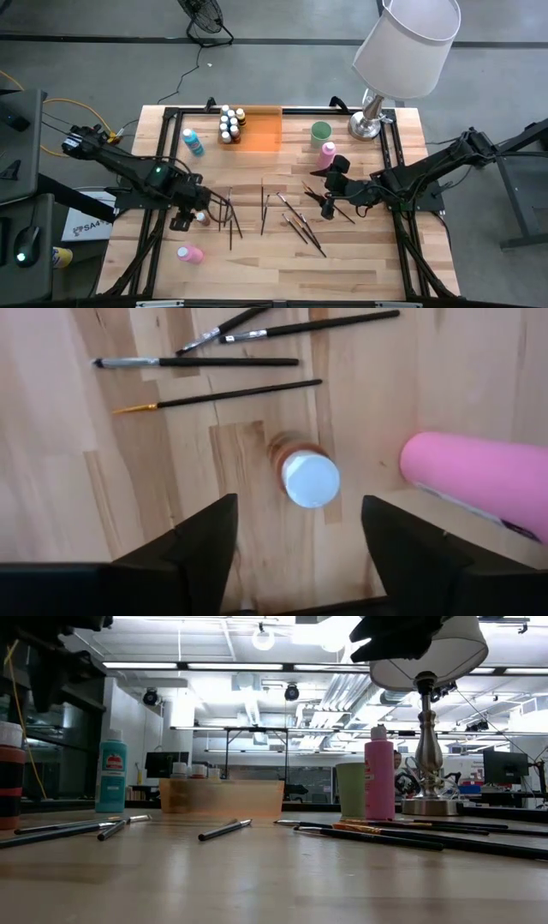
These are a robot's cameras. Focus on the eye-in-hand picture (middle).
- Where does the pink bottle near (479,479) sit laterally compared with the fingertips?
[A] left: 0.106 metres
[B] right: 0.106 metres
- [B] right: 0.106 metres
- How far to the left or right of where the gripper is pointing is the small brown paint bottle near (305,470)?
- Right: 0.004 metres
- How much reach is still needed along the approach axis to get level with the small brown paint bottle near (305,470)?
[A] 0.041 metres
[B] 0.028 metres
- [B] 0.028 metres
- how far ahead of the gripper tips is the pink bottle near (479,479) along its axis
[A] 0.209 metres
[B] 0.048 metres
[C] 0.100 metres
- [B] 0.048 metres
